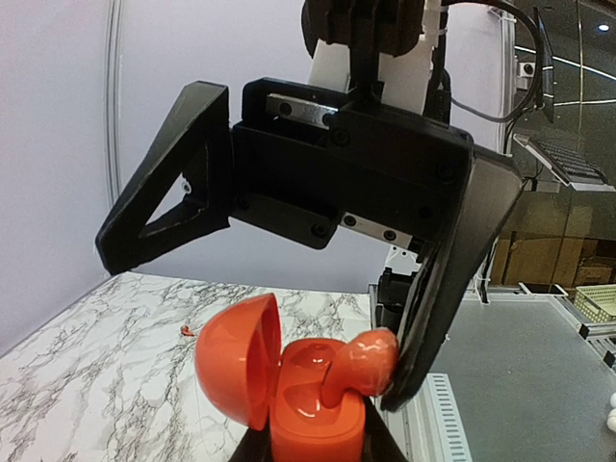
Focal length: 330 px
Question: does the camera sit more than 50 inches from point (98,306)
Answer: No

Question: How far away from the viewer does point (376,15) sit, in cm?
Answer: Point (376,15) sits about 8.1 centimetres away.

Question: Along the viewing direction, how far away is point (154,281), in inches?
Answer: Close to 31.1 inches.

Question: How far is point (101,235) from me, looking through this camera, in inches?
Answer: Around 3.2 inches.

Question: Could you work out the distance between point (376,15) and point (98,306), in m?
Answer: Best guess: 0.806 metres.

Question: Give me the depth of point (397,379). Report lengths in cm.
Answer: 6.9 centimetres.

